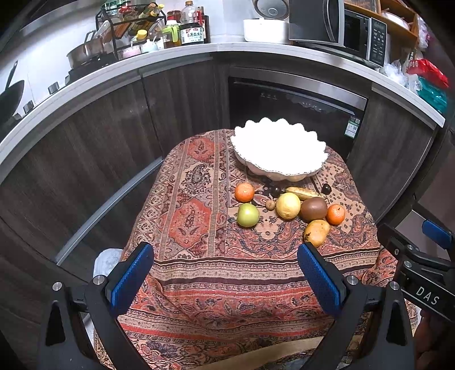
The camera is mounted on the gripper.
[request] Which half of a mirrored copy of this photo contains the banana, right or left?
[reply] Left
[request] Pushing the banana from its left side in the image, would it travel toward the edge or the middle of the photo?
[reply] The edge
